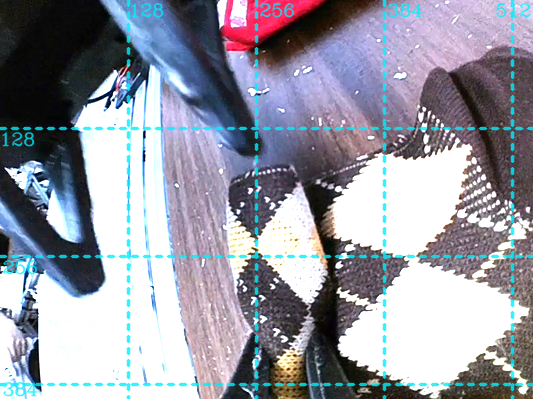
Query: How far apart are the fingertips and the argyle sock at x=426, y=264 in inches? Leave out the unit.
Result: 2.0
